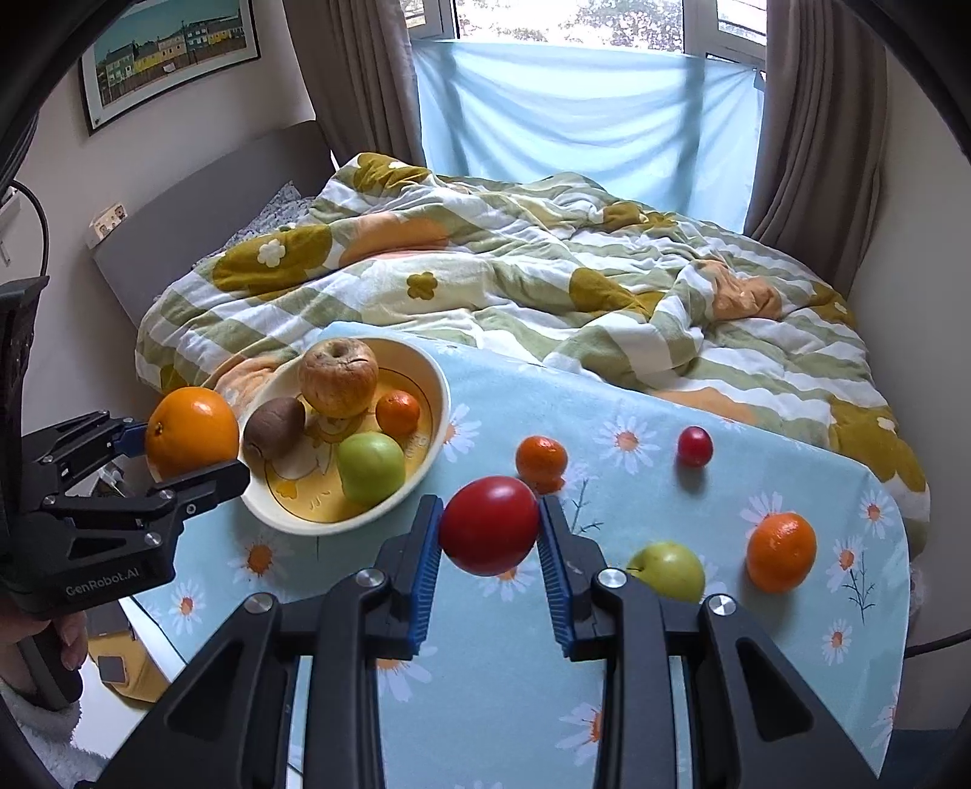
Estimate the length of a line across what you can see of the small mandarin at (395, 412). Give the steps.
Physical size ~ 3.9 cm
Endpoints: (377, 401), (418, 427)
Size in the image = sqrt((418 - 377)**2 + (427 - 401)**2) = 49 px
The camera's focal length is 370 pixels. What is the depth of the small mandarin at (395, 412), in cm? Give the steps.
Depth = focal length * physical size / size in the image = 370 * 3.9 / 49 = 29.4 cm
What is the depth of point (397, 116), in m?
1.065
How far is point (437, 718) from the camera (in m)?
0.177
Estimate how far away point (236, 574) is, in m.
0.240
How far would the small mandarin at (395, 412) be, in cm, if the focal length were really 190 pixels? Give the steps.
Depth = focal length * physical size / size in the image = 190 * 3.9 / 49 = 15.1 cm
